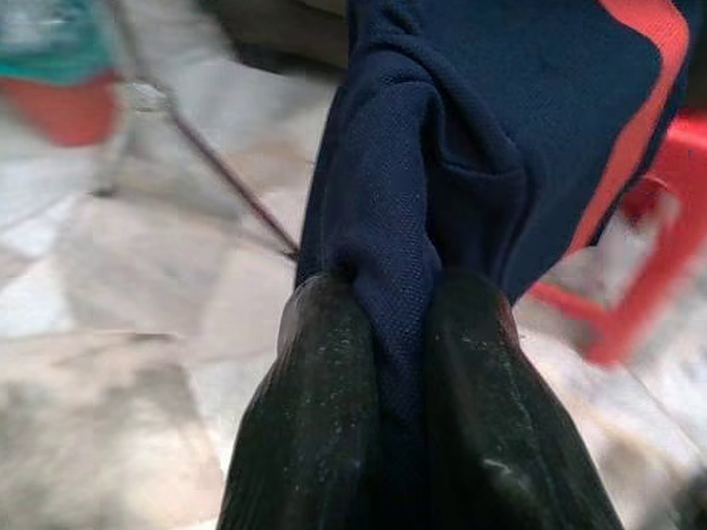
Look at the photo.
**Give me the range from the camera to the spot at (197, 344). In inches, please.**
Approximately 31.9 in.

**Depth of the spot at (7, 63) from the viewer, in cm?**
Approximately 79.9 cm.

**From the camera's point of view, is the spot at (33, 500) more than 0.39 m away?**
Yes.

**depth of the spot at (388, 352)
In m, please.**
Approximately 0.070 m.

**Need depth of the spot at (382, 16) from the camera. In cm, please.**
Approximately 10.8 cm.

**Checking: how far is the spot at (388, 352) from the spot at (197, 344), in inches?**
Approximately 30.9 in.

